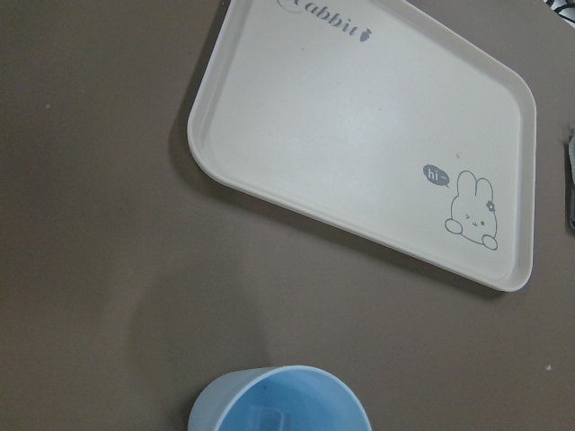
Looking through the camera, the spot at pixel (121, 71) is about 26.1 centimetres away.
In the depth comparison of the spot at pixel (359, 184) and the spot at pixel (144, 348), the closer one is the spot at pixel (144, 348).
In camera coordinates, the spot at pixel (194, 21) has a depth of 29.0 centimetres.
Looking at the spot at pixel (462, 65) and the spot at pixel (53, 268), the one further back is the spot at pixel (462, 65).
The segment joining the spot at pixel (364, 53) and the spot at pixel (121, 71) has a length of 19.4 centimetres.
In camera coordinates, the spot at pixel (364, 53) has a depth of 34.8 centimetres.
